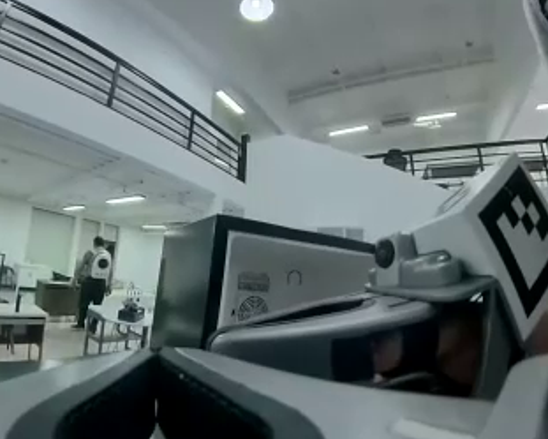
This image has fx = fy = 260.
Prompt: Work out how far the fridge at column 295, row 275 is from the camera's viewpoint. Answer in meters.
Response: 0.73

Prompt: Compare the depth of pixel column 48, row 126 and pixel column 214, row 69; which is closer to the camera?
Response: pixel column 48, row 126

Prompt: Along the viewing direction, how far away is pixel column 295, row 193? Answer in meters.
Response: 4.81

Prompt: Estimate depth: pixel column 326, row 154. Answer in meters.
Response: 4.80

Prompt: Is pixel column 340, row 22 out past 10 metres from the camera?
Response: No.

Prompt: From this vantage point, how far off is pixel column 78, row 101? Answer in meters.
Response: 2.08

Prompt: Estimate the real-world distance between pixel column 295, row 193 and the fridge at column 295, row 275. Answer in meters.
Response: 4.13

